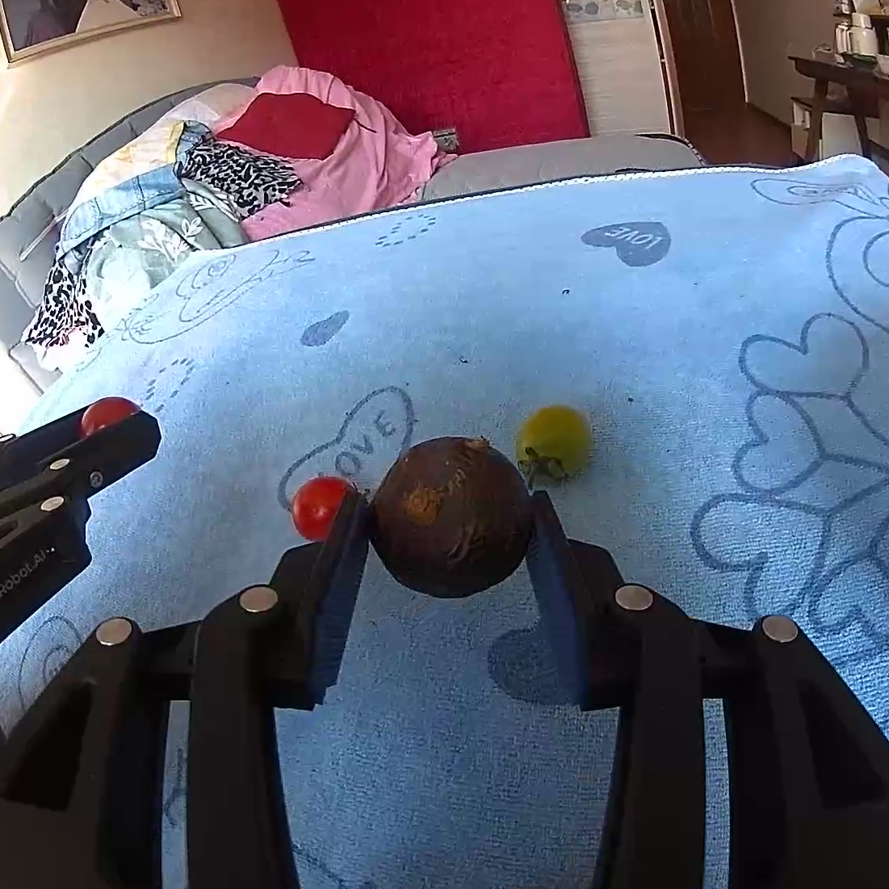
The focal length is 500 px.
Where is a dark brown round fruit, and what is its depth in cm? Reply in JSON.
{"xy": [454, 506], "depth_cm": 10.5}
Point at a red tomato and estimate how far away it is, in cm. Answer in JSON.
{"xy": [315, 506], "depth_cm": 17.7}
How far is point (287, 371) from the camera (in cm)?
29.9
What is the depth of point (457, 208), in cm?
46.5
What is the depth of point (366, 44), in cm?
260.4
